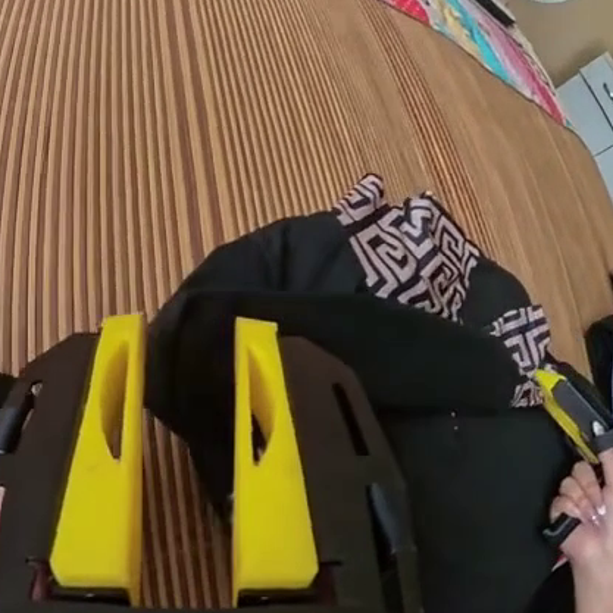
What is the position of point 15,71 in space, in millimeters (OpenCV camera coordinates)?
(-194, -175, 217)

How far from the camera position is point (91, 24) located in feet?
0.87

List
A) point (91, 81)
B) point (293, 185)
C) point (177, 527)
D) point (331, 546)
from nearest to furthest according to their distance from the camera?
point (331, 546) < point (177, 527) < point (91, 81) < point (293, 185)

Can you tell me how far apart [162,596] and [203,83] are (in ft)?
1.22

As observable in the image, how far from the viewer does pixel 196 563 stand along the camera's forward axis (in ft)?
0.64

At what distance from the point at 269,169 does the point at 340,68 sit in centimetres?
22.7

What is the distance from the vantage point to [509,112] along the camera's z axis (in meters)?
0.81

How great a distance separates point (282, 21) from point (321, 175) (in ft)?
0.74

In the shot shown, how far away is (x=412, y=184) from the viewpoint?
18.02 inches

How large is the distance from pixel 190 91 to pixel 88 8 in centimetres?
12.5

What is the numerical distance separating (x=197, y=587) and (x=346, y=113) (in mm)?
438

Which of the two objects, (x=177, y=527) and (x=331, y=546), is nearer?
(x=331, y=546)

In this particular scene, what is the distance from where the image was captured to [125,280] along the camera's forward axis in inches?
8.77

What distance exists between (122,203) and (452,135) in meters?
0.51

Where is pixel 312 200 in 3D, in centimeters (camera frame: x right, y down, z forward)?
(0.7, -8.7, 34.0)

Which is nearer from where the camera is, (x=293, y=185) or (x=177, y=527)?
(x=177, y=527)

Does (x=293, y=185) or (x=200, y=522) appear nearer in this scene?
(x=200, y=522)

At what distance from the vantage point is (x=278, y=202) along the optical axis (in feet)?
1.04

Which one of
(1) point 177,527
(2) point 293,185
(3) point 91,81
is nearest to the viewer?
(1) point 177,527

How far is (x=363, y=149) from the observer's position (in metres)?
0.42

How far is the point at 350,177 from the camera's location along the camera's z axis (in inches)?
15.18

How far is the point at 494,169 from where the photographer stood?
2.065 ft

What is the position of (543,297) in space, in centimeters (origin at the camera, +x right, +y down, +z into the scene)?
(36.7, -1.7, 59.8)
